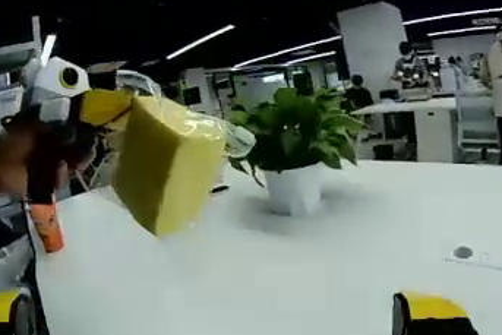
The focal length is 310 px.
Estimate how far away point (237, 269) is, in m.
0.574
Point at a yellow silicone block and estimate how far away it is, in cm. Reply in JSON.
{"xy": [173, 144], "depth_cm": 19.6}
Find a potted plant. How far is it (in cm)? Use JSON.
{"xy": [303, 133], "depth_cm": 70.8}
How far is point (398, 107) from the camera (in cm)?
276.7
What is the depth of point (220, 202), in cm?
101.0
